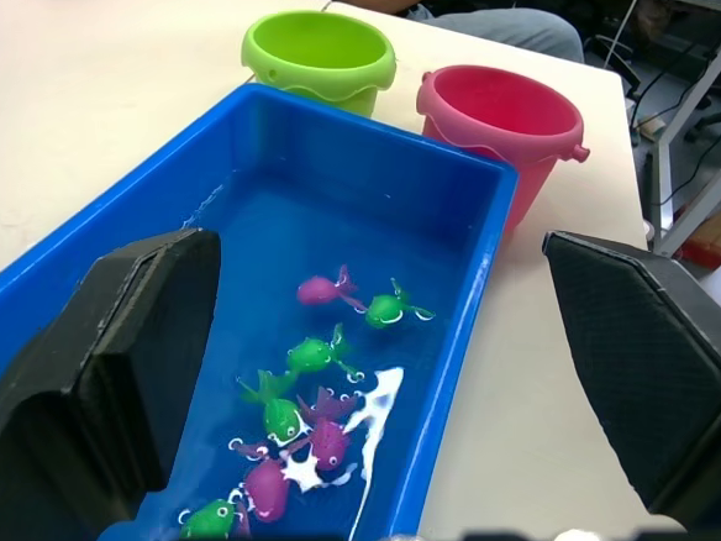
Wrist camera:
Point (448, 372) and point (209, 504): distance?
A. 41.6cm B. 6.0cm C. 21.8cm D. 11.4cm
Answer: D
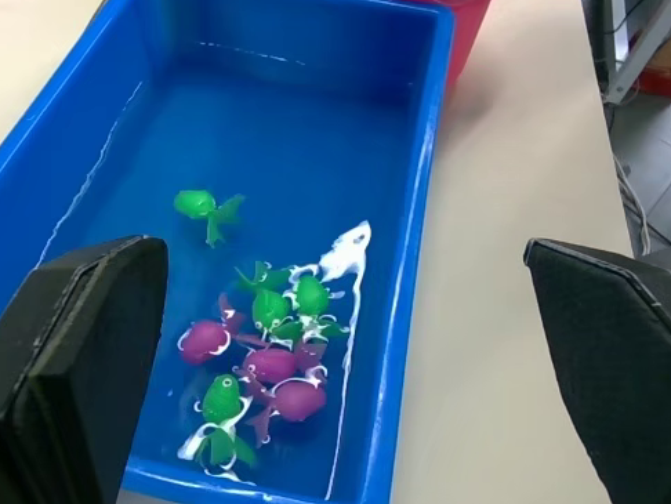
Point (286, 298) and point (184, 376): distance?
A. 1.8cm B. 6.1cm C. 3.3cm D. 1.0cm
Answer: B
